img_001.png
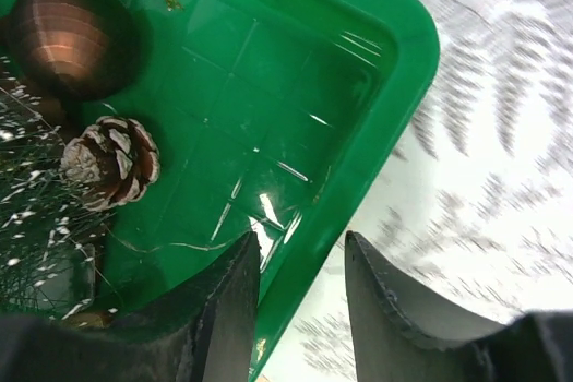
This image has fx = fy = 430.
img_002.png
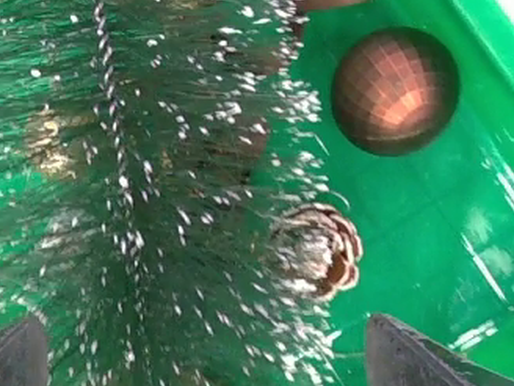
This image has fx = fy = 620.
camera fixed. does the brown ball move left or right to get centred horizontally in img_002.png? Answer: Left.
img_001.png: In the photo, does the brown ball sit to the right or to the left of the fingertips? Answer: Left.
